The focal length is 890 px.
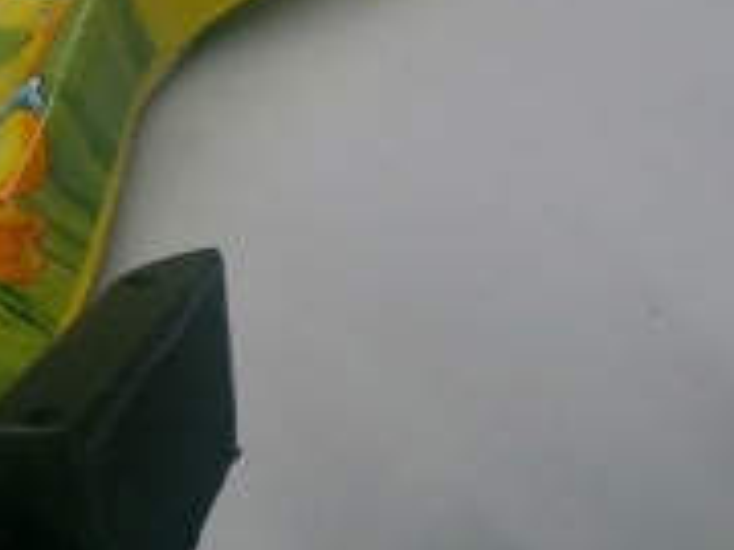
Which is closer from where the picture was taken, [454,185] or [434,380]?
[434,380]

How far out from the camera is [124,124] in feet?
0.599

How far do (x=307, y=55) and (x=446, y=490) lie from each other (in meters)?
0.114

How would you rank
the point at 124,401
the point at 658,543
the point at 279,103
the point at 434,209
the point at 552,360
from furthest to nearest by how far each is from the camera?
the point at 279,103, the point at 434,209, the point at 552,360, the point at 658,543, the point at 124,401

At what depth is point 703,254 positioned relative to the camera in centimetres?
17.3

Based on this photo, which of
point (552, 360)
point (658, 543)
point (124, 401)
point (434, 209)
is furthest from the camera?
point (434, 209)

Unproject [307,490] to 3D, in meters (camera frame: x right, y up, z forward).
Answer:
(-0.009, -0.036, 0.151)

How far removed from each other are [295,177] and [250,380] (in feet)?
0.160

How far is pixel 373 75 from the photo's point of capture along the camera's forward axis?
209 mm

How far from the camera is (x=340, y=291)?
174 millimetres

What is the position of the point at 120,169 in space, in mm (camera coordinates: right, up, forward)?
(-48, 21, 180)

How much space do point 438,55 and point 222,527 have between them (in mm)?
120

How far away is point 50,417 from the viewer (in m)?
0.071

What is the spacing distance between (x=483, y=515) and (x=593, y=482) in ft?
0.064

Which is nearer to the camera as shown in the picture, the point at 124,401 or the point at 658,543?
the point at 124,401

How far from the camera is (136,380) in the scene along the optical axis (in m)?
0.076

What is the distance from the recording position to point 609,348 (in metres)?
0.162

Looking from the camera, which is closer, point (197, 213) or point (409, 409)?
point (409, 409)

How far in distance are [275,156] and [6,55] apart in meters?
0.059

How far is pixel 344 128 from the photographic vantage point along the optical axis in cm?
19.9

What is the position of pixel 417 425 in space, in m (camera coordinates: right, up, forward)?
(0.009, -0.026, 0.156)

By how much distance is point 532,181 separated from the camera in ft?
0.613

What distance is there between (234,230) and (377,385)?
0.047 metres
